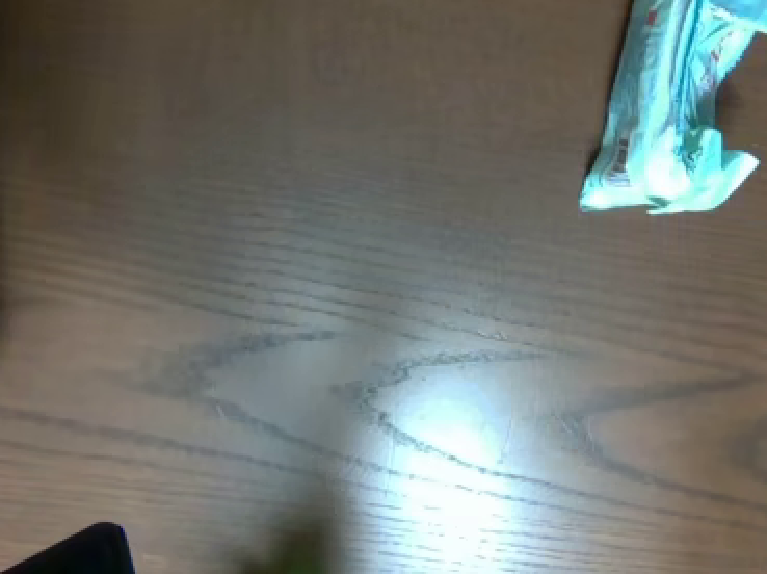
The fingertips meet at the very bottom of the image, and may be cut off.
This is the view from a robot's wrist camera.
- camera view, up or down, to get the fingers pointed at the teal packet seen at (709,1)
- Up
- Looking at the image, is the teal packet seen at (709,1) situated on the gripper's left or right?
- Right
